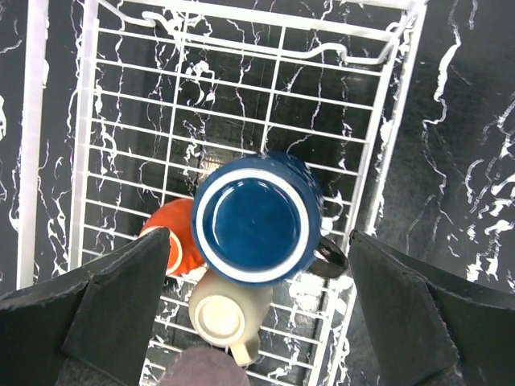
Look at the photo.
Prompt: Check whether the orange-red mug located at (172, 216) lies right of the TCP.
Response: nope

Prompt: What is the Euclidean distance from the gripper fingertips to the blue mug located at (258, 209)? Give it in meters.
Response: around 0.045 m

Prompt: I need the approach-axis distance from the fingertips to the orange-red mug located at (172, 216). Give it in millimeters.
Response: around 69 mm

